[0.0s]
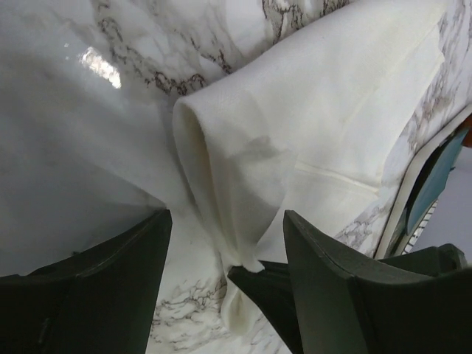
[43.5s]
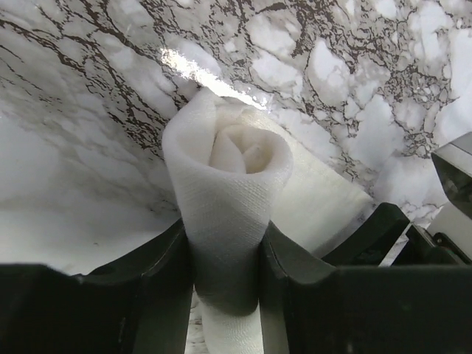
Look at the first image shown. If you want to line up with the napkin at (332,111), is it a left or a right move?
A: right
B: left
A

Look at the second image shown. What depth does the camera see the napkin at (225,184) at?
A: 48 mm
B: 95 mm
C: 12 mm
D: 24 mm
B

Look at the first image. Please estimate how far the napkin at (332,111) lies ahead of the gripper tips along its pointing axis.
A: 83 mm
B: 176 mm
A

